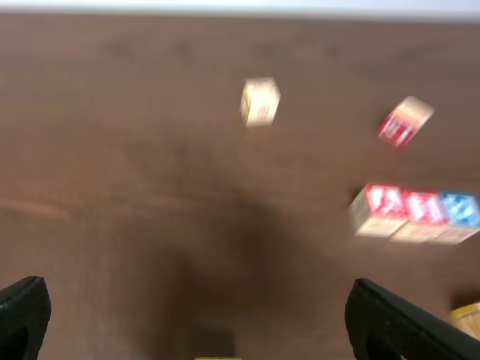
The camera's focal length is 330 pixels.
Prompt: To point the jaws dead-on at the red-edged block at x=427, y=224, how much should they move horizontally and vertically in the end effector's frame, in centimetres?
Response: Right: 18.3 centimeters, then down: 7.1 centimeters.

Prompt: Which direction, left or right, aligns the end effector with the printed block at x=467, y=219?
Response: Right.

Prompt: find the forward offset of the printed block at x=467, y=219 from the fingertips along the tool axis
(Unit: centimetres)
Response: 14.4 centimeters.

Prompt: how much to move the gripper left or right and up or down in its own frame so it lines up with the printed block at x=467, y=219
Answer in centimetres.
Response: Right: 21.5 centimeters, then down: 6.7 centimeters.

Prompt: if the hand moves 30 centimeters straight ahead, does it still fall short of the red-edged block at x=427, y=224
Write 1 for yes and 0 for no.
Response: 0

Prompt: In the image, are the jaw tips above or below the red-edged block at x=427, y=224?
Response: Below.

